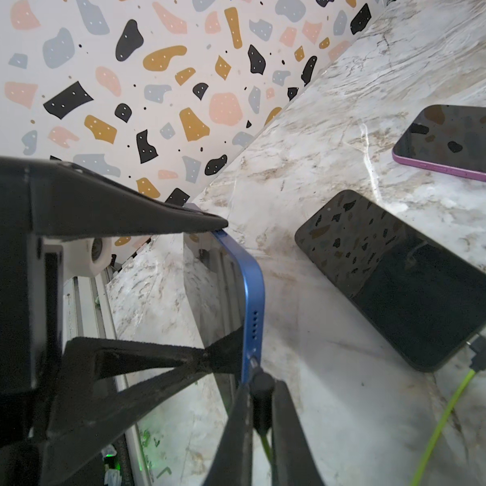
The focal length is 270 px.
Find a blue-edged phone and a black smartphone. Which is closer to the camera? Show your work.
Blue-edged phone: pixel (224, 276), depth ≈ 13.1 cm
Black smartphone: pixel (426, 297), depth ≈ 17.8 cm
Depths: 13.1 < 17.8
Closer: blue-edged phone
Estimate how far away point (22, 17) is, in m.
0.307
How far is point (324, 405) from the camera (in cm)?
17.6
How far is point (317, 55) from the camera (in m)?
0.521
